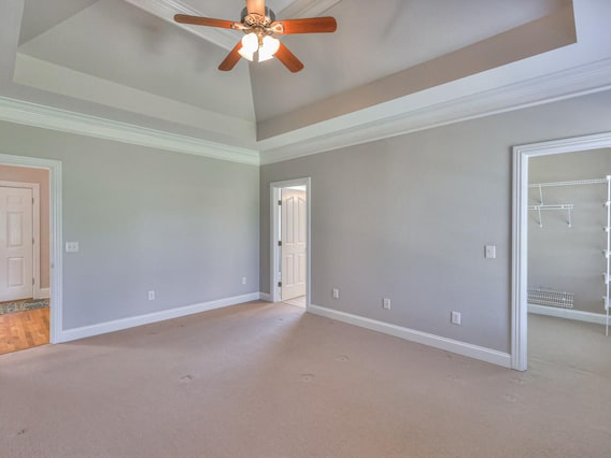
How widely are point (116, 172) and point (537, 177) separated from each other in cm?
614

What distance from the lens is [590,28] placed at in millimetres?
2092

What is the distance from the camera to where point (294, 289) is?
19.2 feet

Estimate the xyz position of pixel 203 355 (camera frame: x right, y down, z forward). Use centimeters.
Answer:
(-110, 136, 326)

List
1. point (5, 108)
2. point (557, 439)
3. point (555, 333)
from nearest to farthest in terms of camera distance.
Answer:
1. point (557, 439)
2. point (5, 108)
3. point (555, 333)

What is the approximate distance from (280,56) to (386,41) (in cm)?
109

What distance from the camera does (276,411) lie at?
2322 millimetres

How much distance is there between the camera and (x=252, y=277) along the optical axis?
18.4 feet

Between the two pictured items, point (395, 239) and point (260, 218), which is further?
point (260, 218)

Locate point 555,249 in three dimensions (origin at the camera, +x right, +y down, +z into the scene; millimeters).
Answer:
(3721, 314, 4806)

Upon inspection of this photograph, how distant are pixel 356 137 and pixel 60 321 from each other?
14.1ft

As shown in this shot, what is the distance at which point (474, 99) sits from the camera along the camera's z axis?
10.2ft

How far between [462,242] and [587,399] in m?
1.58

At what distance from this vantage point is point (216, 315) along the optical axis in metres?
4.64

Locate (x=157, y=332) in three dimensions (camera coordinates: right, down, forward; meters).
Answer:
(-1.92, 1.34, 3.89)

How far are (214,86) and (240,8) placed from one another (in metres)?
1.12

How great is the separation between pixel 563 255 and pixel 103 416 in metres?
5.93

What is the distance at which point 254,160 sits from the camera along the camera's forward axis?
18.1ft

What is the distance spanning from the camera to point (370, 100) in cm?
329

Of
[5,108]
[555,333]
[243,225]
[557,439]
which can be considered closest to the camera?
[557,439]

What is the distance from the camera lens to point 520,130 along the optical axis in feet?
9.98

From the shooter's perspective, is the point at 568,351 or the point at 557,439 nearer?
the point at 557,439

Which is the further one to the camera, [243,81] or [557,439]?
[243,81]
